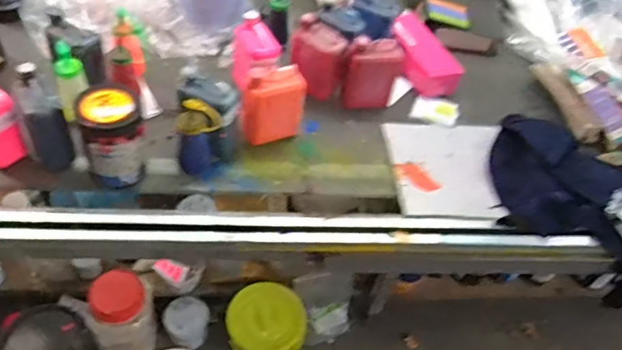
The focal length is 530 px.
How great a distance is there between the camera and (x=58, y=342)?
1375 millimetres

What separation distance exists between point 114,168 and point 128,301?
562 millimetres

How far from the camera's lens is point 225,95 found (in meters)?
0.916

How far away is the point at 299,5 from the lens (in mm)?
1355

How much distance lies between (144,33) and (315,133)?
0.451m

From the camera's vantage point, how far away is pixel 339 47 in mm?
1051

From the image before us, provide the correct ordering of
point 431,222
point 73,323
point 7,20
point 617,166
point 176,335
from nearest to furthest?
point 431,222, point 617,166, point 7,20, point 73,323, point 176,335

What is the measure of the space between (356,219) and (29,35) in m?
0.816

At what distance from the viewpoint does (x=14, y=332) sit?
1.316m

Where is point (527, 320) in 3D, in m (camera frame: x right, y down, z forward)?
(0.645, 0.434, 1.618)

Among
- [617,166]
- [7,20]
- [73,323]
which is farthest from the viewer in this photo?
[73,323]

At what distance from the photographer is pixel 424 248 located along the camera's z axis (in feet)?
2.964

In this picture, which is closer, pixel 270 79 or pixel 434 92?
pixel 270 79

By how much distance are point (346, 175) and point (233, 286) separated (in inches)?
26.74

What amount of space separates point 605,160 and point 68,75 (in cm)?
105.5

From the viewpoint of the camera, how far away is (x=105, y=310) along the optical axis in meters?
1.289

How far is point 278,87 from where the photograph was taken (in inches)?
37.44

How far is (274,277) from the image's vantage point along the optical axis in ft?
4.943

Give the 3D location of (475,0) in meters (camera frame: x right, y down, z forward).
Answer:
(0.420, -0.449, 1.365)

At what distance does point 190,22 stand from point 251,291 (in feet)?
2.290

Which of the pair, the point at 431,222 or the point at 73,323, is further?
the point at 73,323

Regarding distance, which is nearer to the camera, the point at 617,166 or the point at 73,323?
the point at 617,166

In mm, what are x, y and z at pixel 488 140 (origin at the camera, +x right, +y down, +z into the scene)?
(356, -71, 1076)
